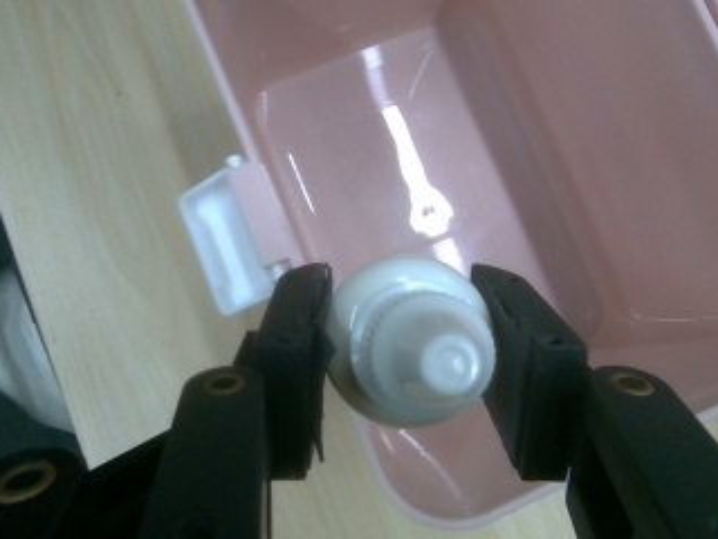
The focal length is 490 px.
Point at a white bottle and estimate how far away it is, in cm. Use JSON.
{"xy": [411, 337], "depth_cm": 7.5}
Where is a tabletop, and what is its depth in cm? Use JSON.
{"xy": [79, 144], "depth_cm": 27.3}
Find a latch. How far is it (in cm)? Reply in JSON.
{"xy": [218, 236], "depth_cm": 16.7}
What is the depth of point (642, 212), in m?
0.222
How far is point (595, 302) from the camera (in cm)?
27.6
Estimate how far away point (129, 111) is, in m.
0.276
